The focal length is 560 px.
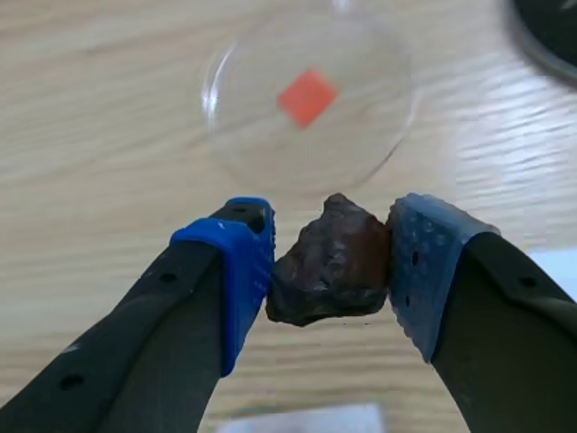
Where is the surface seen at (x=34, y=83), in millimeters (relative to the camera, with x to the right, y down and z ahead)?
(-128, -67, 277)

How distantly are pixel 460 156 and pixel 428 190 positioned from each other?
0.062ft

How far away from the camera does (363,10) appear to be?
0.810 ft

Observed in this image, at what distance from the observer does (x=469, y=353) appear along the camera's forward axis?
101mm

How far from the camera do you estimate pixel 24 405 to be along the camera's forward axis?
0.068 metres

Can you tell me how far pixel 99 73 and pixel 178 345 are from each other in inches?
8.46

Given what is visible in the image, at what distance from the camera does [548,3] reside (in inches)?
8.93

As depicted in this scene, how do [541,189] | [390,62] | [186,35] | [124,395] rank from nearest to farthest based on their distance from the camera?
[124,395], [541,189], [390,62], [186,35]

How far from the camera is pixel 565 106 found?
0.716 ft

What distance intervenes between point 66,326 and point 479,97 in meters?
0.201

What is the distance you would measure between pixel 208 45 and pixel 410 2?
93mm

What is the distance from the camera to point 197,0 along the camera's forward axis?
0.876ft

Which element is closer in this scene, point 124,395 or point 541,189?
point 124,395

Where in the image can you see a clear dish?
(310, 99)

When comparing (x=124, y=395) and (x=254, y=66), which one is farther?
(x=254, y=66)

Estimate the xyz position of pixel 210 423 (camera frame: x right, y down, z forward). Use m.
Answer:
(-0.031, 0.083, 0.219)

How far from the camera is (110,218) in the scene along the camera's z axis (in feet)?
0.819

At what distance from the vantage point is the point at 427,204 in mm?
121
